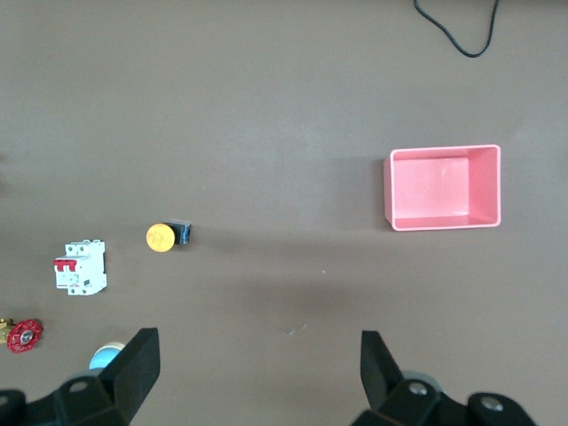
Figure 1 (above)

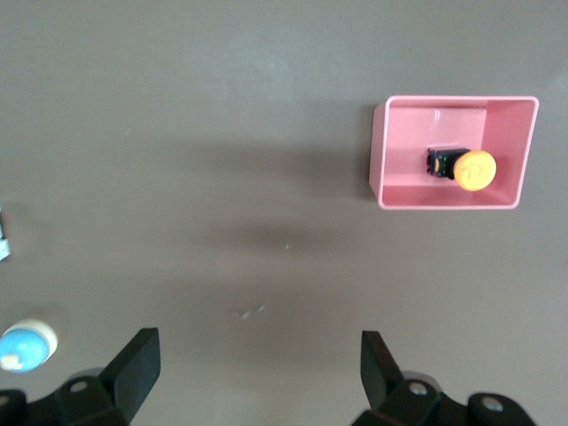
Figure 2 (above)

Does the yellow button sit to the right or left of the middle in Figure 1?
Left
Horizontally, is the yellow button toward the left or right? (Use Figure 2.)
Right
